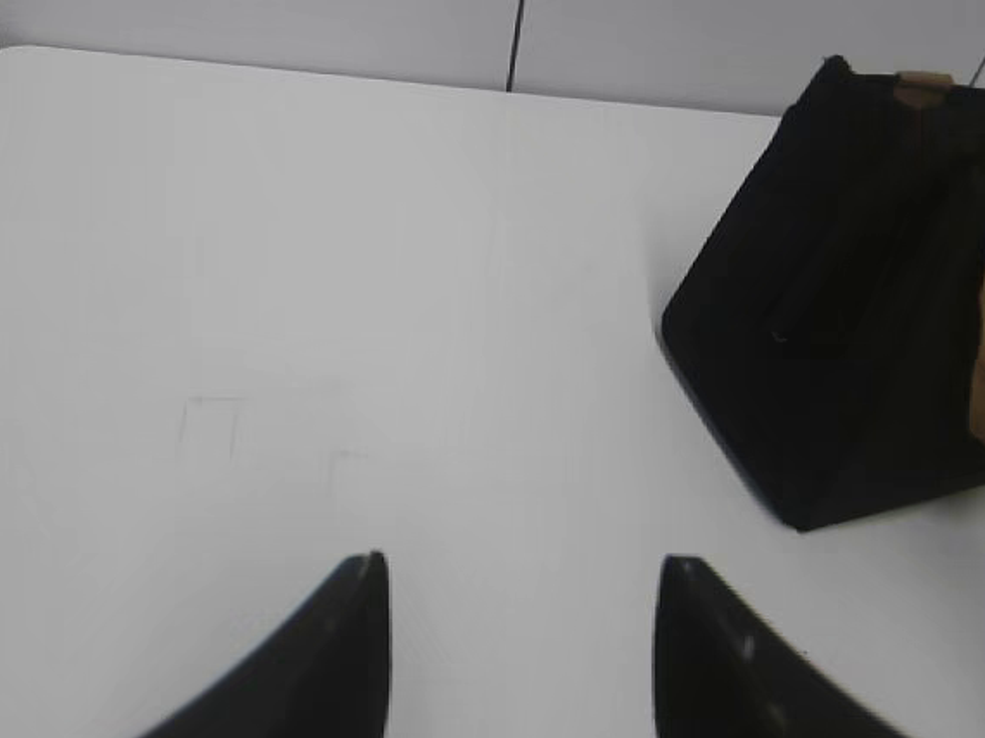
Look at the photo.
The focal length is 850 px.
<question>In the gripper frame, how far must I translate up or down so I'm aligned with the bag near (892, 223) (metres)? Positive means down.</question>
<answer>-0.018</answer>
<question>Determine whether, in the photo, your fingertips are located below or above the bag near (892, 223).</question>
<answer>below</answer>
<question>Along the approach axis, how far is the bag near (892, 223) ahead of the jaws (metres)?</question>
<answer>0.229</answer>
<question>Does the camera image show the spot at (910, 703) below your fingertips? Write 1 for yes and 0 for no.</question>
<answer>1</answer>
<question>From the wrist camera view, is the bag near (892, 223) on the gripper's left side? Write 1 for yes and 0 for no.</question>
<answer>0</answer>
